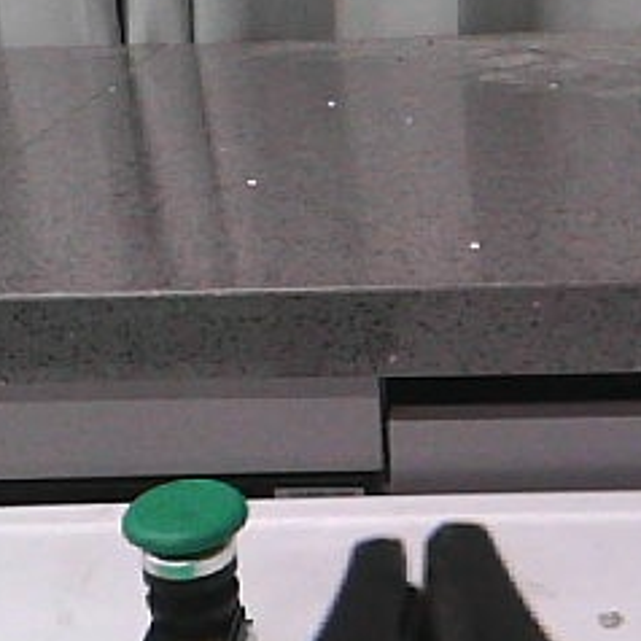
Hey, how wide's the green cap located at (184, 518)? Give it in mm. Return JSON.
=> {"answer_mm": 38}
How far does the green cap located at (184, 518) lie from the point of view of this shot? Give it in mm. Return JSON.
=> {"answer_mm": 406}
